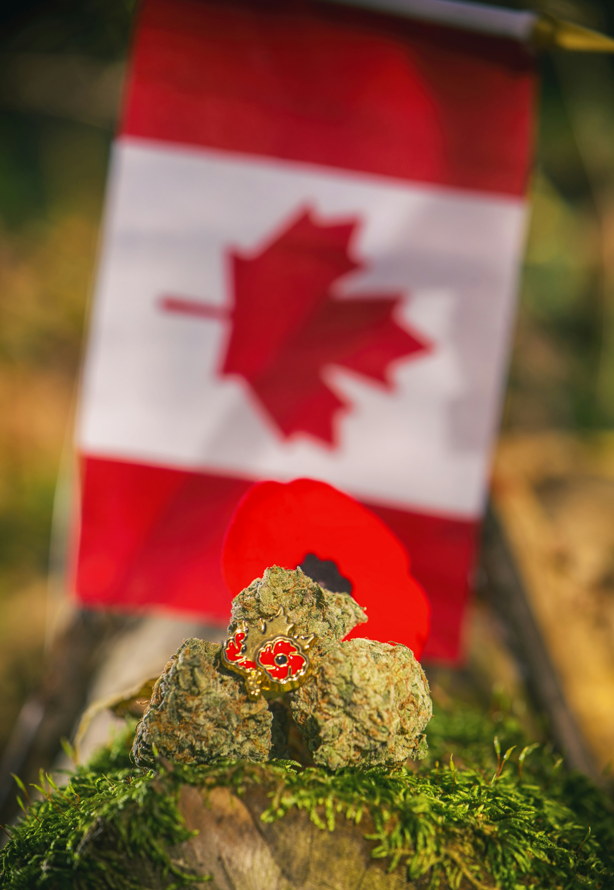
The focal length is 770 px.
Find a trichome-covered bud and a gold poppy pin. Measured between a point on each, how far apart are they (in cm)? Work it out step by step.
Trichome-covered bud: pixel (365, 707), depth ~ 14.2 cm
Gold poppy pin: pixel (269, 655), depth ~ 14.6 cm
Difference across the image ~ 2.0 cm
Depth difference = 14.6 - 14.2 = 0.4 cm
Total distance = sqrt(difference across the image**2 + depth difference**2) = sqrt(2.0**2 + 0.4**2) = 2.0 cm
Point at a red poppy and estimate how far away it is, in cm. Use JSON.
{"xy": [334, 539], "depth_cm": 16.9}
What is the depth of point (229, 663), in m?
0.145
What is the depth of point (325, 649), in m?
0.149
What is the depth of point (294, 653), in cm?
14.6
